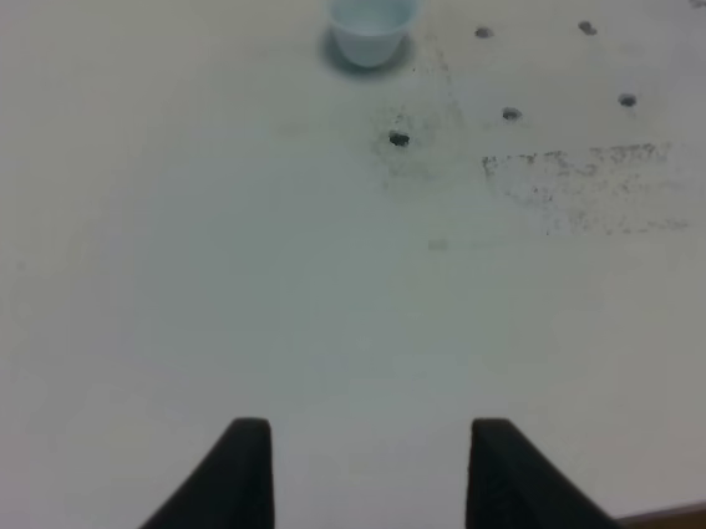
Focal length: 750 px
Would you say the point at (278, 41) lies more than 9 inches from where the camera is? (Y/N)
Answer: Y
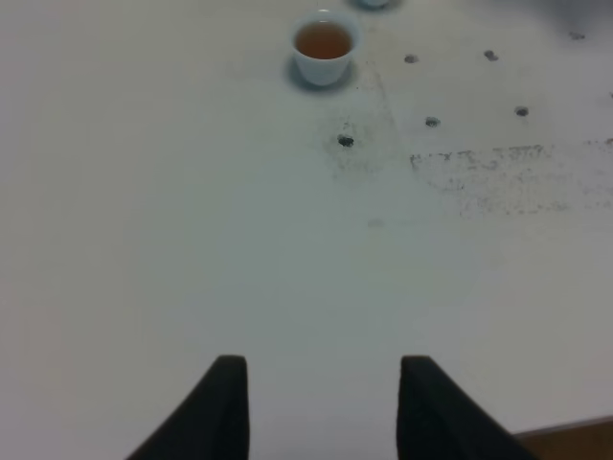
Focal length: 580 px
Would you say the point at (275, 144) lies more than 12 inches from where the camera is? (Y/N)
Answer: Y
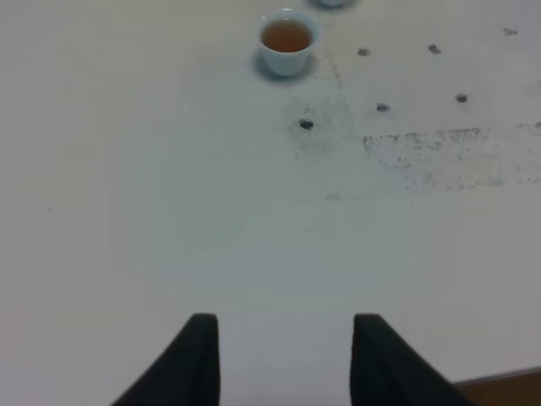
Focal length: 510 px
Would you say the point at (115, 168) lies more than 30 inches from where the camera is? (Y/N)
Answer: N
